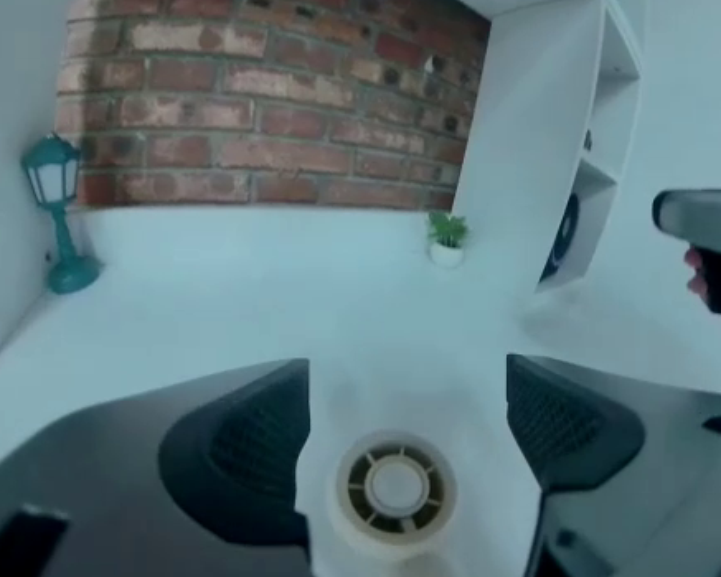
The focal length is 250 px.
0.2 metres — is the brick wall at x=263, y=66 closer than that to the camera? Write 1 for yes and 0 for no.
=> 0
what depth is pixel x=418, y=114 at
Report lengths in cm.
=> Around 44.5 centimetres.
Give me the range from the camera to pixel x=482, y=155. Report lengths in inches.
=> Around 15.4 inches.
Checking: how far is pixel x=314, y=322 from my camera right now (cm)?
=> Around 32.0 centimetres.
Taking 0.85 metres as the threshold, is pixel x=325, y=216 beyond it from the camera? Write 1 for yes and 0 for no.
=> 0
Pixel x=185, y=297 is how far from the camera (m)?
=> Around 0.315 metres.
